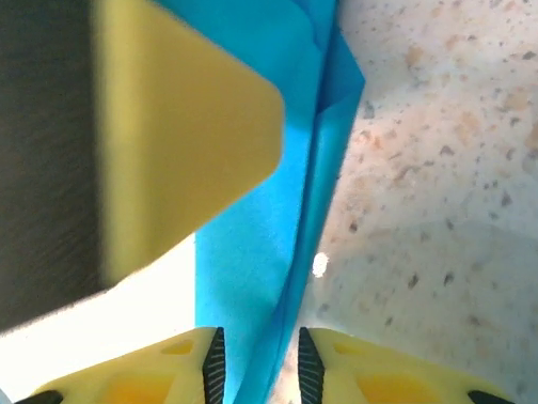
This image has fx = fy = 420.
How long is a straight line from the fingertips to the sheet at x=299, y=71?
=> approx. 6.2 centimetres
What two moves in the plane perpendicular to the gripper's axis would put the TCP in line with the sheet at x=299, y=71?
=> right by 0.8 centimetres, up by 5.5 centimetres
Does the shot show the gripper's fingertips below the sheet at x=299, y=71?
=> yes
